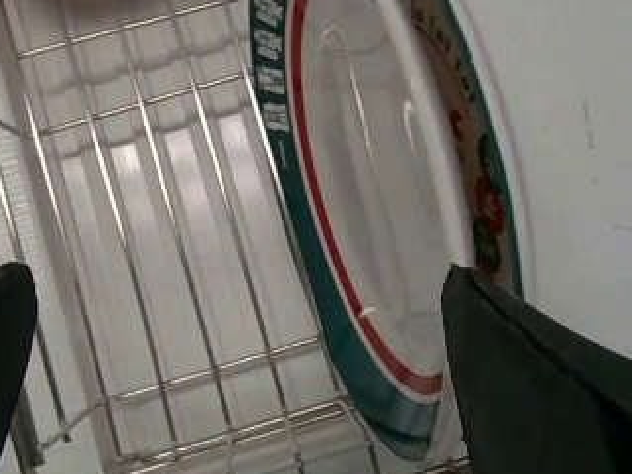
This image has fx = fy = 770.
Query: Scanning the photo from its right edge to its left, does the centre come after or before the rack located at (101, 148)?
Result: Before
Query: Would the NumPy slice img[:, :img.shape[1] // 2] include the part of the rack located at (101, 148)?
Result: Yes
